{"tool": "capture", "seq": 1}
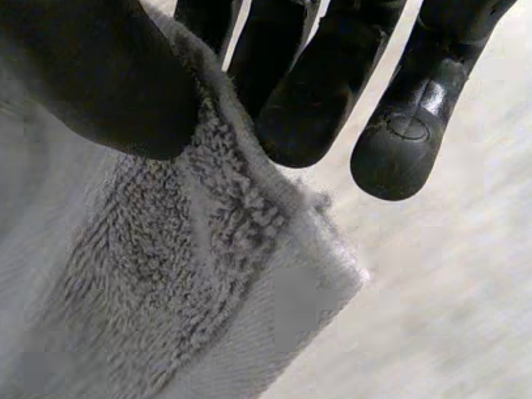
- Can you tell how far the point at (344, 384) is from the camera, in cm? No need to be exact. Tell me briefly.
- Looks like 51 cm.
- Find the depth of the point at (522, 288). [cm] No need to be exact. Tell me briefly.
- 52 cm, roughly.
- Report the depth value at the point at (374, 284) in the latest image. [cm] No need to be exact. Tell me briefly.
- Roughly 53 cm from the viewpoint.
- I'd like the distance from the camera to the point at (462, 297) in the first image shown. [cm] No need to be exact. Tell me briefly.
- About 52 cm from the camera.
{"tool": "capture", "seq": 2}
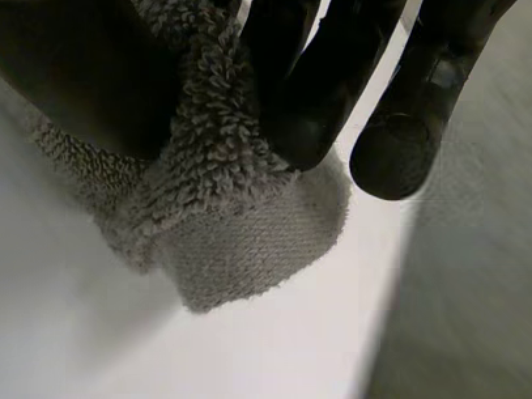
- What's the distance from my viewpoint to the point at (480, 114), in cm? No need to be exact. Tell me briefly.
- Roughly 62 cm.
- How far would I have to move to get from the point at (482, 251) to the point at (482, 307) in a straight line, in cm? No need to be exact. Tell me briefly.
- ~9 cm
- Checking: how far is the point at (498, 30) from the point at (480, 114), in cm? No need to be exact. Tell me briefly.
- Roughly 9 cm in a straight line.
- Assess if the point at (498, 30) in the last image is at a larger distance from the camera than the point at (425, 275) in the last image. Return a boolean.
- False
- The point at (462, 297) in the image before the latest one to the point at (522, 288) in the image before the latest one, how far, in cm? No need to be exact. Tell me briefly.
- Roughly 6 cm in a straight line.
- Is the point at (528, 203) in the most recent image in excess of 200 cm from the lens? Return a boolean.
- False
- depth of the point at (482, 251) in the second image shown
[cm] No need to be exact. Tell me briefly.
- Looks like 70 cm.
